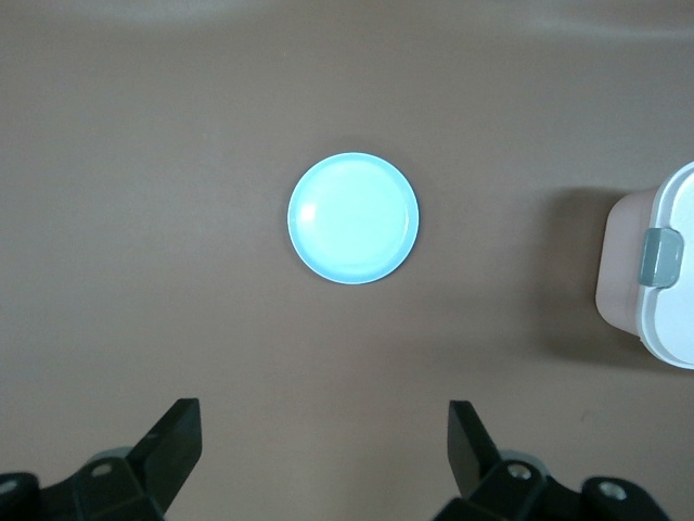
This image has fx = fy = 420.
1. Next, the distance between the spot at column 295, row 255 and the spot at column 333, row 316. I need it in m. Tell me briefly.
Approximately 0.105 m.
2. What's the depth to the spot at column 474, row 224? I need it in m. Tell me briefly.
About 0.615 m.
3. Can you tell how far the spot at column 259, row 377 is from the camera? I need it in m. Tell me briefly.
Somewhere near 0.627 m.
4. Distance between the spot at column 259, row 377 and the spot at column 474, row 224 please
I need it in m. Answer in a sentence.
The distance is about 0.390 m.
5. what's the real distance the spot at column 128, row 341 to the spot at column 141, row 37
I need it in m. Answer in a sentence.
The distance is about 0.444 m.
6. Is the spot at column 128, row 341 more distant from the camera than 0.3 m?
yes
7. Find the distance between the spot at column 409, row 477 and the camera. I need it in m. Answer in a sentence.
Its depth is about 0.635 m.
